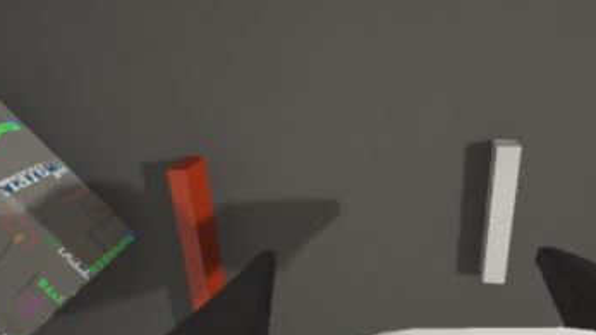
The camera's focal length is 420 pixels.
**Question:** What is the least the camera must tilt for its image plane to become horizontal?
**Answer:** approximately 26°

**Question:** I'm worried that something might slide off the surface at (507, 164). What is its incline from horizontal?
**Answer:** approximately 0°

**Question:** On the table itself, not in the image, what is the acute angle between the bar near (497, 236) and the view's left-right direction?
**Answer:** approximately 86°

